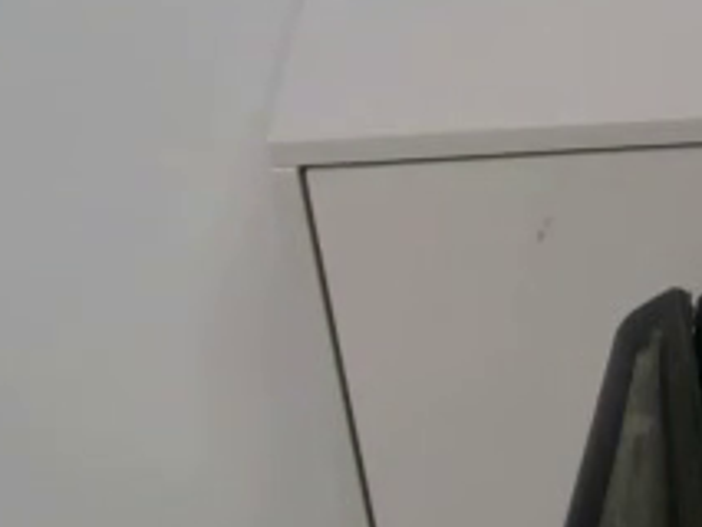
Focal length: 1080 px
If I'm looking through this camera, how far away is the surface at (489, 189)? 41.9cm.
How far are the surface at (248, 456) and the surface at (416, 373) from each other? 43.9cm.
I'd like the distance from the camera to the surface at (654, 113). 40.1cm.
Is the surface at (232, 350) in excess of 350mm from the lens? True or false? True.
